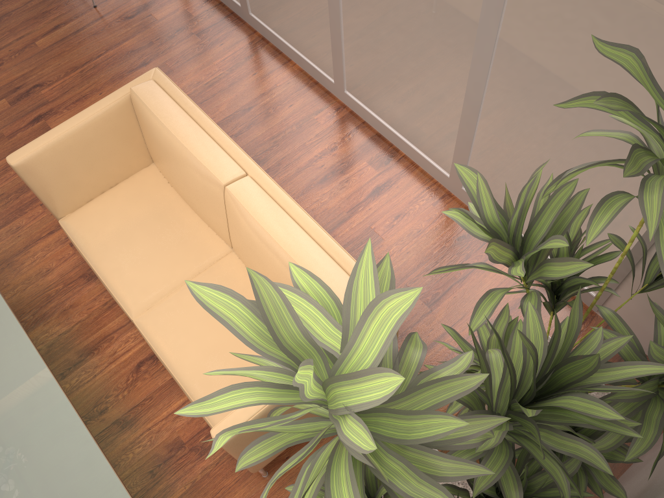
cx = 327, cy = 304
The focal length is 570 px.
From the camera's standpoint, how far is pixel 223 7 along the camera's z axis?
4.23 meters

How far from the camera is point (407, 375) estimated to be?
1.33 meters

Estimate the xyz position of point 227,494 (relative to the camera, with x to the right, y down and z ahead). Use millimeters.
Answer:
(-478, 901, 2715)

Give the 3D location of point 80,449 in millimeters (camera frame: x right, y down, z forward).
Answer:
(-990, 579, 2285)

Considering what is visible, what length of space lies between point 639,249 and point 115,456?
2605 millimetres

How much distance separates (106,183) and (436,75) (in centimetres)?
178

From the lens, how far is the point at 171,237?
2.87 m

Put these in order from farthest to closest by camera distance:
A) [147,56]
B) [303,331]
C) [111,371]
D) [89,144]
[147,56] > [111,371] > [89,144] > [303,331]

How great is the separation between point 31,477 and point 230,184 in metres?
1.43

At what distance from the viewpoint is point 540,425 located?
5.38 ft

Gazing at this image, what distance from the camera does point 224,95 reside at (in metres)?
3.84

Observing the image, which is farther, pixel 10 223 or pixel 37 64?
pixel 37 64

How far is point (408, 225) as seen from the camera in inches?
130

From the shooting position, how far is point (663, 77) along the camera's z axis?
1882mm

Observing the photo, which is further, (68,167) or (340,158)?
(340,158)

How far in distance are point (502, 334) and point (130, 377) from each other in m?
1.92

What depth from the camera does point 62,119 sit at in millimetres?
3850

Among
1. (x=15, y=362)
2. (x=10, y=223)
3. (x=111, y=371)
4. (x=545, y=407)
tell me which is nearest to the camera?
(x=545, y=407)

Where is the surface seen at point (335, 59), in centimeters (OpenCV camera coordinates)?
(5, -148, 345)

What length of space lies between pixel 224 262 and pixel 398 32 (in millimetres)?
1423

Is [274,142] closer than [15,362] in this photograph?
No

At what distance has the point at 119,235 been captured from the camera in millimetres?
2887

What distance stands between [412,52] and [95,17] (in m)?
2.75
